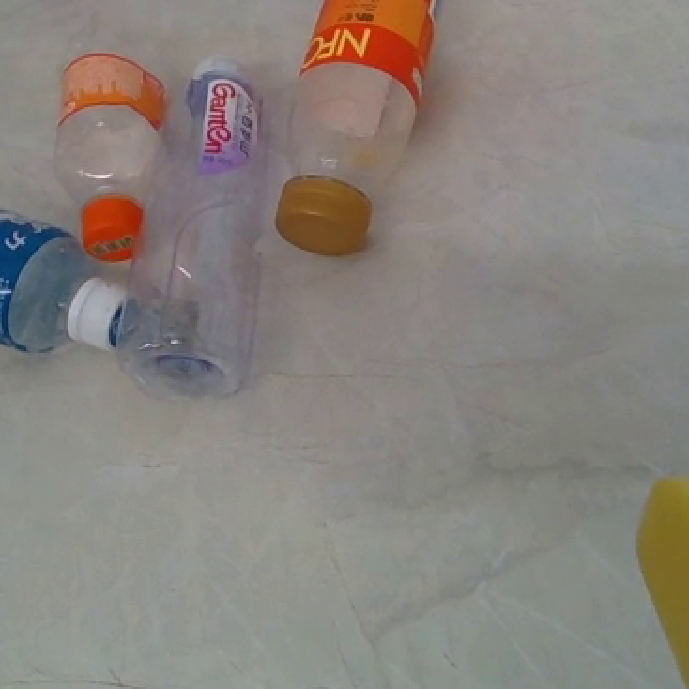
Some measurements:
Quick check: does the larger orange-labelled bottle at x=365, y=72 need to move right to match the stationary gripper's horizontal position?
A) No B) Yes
A

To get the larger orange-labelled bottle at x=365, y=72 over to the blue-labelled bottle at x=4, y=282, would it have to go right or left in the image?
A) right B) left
B

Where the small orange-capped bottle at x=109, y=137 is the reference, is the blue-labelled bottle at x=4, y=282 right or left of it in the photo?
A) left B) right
A

